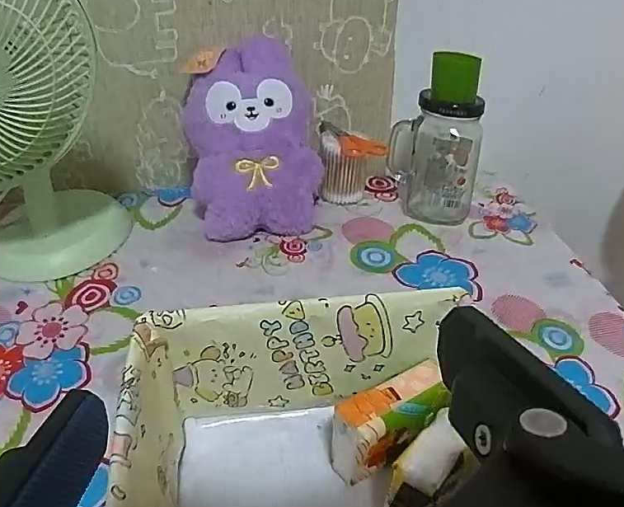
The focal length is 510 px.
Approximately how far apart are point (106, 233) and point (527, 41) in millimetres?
586

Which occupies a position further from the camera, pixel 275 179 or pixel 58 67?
pixel 275 179

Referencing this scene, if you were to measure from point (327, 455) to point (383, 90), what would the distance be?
46.5 cm

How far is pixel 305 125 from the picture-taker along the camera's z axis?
1.743 feet

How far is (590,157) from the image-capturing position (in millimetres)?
723

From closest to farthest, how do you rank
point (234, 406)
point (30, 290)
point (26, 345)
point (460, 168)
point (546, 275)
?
point (234, 406) → point (26, 345) → point (30, 290) → point (546, 275) → point (460, 168)

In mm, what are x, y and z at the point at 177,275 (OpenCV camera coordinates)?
(-128, 21, 474)

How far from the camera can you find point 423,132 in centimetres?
52.2

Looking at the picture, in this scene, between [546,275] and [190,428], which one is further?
[546,275]

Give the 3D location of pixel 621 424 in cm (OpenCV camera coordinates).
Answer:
(23.5, 13.0, 31.8)

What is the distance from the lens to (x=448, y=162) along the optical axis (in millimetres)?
522

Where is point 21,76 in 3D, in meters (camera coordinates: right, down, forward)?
(-0.223, -0.136, 0.326)

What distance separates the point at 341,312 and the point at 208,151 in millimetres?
289

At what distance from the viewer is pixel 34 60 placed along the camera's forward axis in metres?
0.327

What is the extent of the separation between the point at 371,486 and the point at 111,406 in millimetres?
191

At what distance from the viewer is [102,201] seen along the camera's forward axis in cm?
55.3

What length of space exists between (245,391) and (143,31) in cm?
43.3

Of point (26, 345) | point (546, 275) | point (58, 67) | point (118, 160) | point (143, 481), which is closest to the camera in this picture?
point (143, 481)

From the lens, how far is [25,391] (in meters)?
0.341

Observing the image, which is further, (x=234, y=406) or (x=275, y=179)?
(x=275, y=179)

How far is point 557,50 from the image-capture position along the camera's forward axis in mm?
618

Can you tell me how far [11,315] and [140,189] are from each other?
10.33 inches

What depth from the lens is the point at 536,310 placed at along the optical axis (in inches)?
17.05
